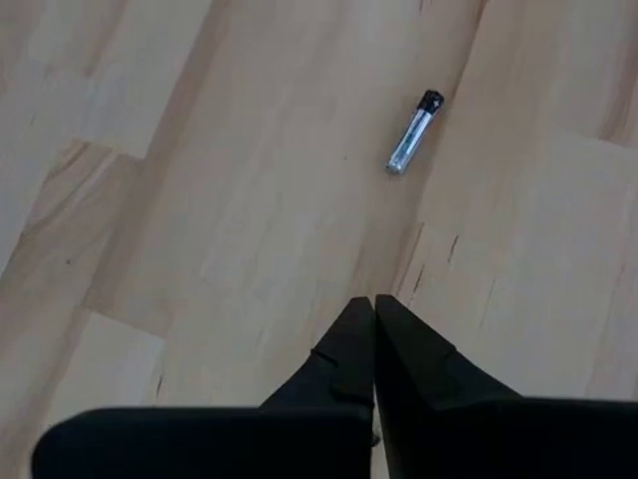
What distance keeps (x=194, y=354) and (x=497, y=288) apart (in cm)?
14.3

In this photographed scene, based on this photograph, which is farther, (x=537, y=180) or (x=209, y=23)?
(x=209, y=23)

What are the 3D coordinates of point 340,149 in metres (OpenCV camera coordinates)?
(0.011, -0.044, 0.214)

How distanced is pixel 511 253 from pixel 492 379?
0.486ft

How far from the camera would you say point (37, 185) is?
8.82 inches

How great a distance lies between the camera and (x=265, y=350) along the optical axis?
200 millimetres

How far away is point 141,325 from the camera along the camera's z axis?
207mm

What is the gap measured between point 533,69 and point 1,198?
0.279 metres

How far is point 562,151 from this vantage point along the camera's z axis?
20.5 cm

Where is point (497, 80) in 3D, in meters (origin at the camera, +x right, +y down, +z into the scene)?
(0.088, -0.078, 0.213)

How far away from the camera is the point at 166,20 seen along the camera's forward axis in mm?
234

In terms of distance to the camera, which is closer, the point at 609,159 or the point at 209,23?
the point at 609,159

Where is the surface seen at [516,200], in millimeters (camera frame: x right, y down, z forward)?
(92, -18, 202)

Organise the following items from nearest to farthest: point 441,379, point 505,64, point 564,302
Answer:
point 441,379
point 564,302
point 505,64

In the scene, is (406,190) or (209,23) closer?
(406,190)

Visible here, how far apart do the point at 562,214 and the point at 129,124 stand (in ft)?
0.718

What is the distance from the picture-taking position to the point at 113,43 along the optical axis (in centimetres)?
23.5

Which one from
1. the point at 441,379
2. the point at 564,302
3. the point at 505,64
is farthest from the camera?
the point at 505,64

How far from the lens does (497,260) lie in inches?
7.81

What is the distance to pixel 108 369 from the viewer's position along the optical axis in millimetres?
204

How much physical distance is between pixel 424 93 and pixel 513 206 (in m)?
0.068

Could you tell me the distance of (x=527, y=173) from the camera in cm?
20.4

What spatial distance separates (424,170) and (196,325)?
0.430 ft
